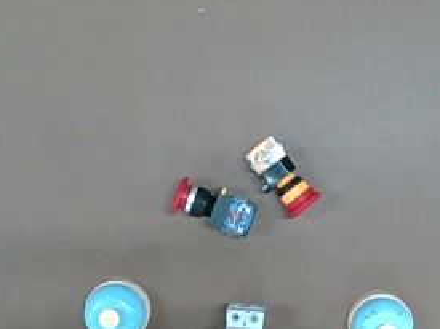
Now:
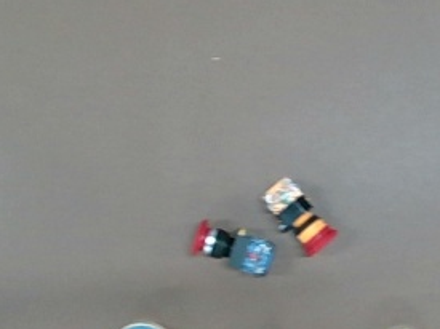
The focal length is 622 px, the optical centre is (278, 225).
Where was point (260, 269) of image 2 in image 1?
[240, 229]
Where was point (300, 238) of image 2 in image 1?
[282, 200]
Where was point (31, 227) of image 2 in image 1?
[2, 178]
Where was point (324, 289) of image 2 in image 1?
[304, 252]
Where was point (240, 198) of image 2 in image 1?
[223, 156]
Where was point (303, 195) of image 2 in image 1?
[286, 156]
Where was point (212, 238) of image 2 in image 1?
[192, 197]
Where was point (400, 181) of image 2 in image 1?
[386, 145]
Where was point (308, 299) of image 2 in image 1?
[288, 261]
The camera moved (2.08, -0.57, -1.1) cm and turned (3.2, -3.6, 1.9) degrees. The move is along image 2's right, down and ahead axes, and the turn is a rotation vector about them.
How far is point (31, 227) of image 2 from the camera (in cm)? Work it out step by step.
In image 1: (2, 178)
Lens distortion: small
With the camera's turn undone = (2, 178) rotated by (-3.2, 3.6, -1.9) degrees = (47, 222)
Parallax in x = 47 - 31 = 16 px
Pixels from centre = 47 - 278 = -231 px
Depth = (focal length · move right - pixels from centre · move ahead) / parallax = (622 · 2.08 - (-231) · (-1.1)) / 16 = (1293.76 - 254.1) / 16 = 1039.66 / 16 = 65.0 cm
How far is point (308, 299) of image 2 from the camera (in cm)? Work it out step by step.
In image 1: (288, 261)
Lens distortion: small
With the camera's turn undone = (288, 261) rotated by (-3.2, 3.6, -1.9) degrees = (329, 295)
Parallax in x = 329 - 308 = 21 px
Pixels from centre = 329 - 278 = 51 px
Depth = (focal length · move right - pixels from centre · move ahead) / parallax = (622 · 2.08 - 51 · (-1.1)) / 21 = (1293.76 - (-56.1)) / 21 = 1349.86 / 21 = 64.3 cm
